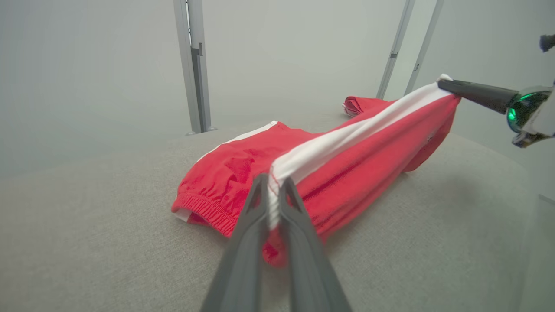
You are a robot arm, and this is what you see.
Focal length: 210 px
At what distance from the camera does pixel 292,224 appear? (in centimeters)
Somewhere near 7.3 cm.
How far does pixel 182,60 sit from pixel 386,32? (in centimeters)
Approximately 90.0 cm.
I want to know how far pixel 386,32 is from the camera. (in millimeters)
About 962 mm from the camera.
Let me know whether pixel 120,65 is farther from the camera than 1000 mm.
Nope.
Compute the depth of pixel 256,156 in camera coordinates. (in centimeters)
The camera is 28.8 cm from pixel 256,156.
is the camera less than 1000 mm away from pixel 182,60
Yep.
